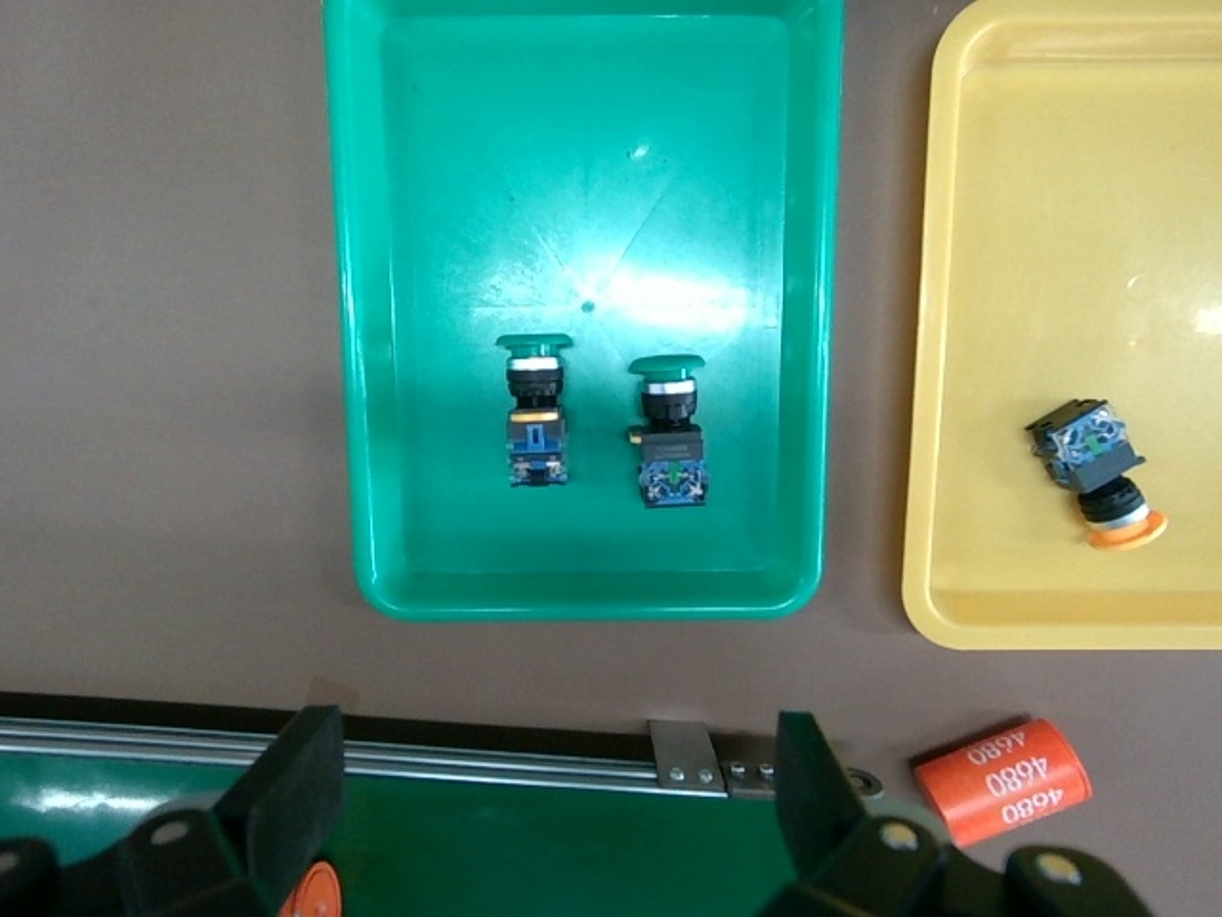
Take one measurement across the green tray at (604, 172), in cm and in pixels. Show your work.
Physical span ≈ 24.9 cm
Edge pixels: (342, 309), (829, 309)
Span in pixels = 829 - 342 = 487 px
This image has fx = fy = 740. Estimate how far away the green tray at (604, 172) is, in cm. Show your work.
Depth = focal length · physical span / span in pixels = 740 · 24.9 / 487 = 37.8 cm
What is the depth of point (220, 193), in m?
0.388
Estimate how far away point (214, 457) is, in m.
0.411
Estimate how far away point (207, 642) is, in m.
0.427
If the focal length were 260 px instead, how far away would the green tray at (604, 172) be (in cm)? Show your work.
Depth = focal length · physical span / span in pixels = 260 · 24.9 / 487 = 13.3 cm
